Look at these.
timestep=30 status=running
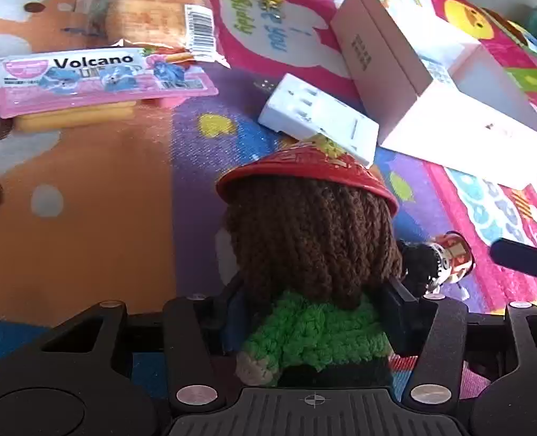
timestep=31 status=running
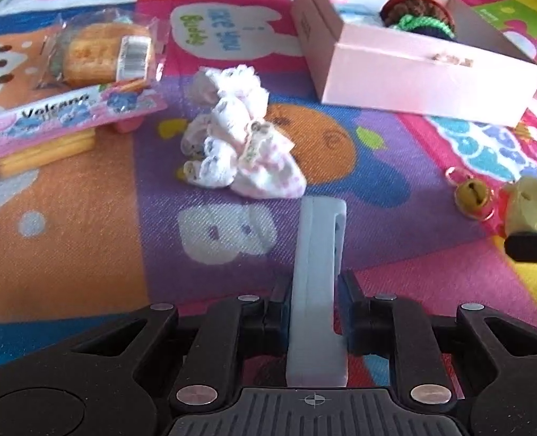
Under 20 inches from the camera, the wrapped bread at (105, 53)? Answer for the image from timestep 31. Yes
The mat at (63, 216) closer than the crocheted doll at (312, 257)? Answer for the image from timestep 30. No
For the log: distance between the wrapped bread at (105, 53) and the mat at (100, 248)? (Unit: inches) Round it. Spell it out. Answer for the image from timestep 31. Six inches
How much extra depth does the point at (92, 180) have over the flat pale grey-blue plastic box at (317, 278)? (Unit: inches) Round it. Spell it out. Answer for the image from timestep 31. Three inches
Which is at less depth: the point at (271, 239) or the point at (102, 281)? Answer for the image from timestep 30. The point at (271, 239)
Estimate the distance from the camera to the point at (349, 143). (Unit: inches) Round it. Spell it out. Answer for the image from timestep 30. Ten inches
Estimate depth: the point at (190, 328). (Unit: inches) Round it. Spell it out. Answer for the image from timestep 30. Three inches
